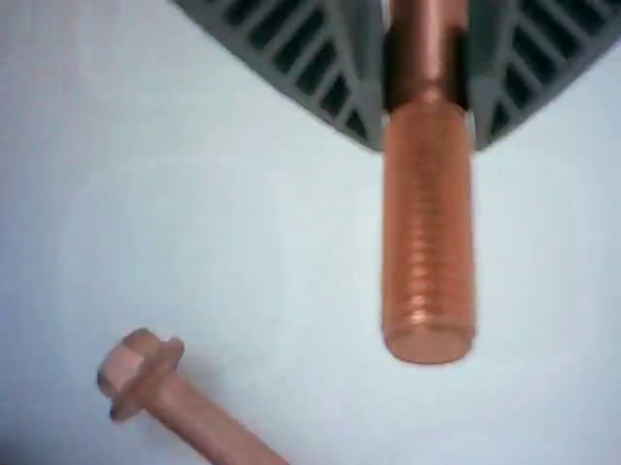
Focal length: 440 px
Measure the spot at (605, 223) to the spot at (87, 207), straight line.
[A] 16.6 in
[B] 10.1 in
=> [B] 10.1 in
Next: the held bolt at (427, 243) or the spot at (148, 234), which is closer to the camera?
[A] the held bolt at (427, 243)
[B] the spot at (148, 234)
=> [A] the held bolt at (427, 243)
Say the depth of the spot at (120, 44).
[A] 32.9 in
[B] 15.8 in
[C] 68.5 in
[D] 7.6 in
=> [D] 7.6 in
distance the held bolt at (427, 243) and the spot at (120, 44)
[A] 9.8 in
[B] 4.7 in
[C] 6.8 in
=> [C] 6.8 in
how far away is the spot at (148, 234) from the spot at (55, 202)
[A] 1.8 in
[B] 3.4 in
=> [A] 1.8 in
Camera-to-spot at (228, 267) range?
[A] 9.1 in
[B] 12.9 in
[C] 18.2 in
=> [A] 9.1 in
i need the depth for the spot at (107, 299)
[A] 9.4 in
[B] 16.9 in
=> [A] 9.4 in
